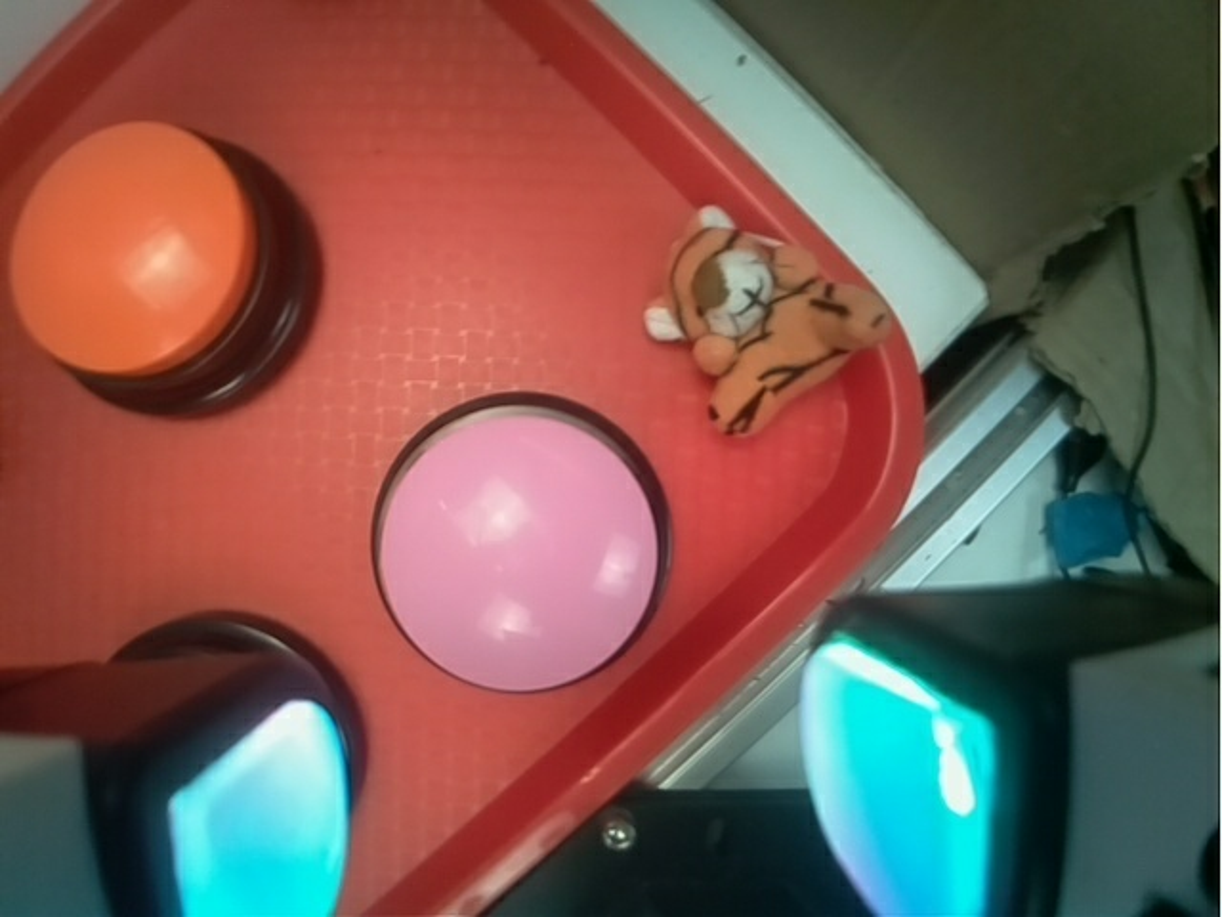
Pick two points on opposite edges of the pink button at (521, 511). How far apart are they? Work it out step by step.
Physical size ≈ 7.9 cm
Edges: (521, 394), (521, 692)
Size in the image = 692 - 394 = 298 px
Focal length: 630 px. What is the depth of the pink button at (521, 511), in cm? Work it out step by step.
Depth = focal length · physical size / size in the image = 630 · 7.9 / 298 = 16.7 cm
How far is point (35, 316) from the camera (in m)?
0.157
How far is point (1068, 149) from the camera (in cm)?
15.7
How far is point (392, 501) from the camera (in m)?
0.162
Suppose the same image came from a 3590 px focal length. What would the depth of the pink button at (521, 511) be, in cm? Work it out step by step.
Depth = focal length · physical size / size in the image = 3590 · 7.9 / 298 = 95.2 cm
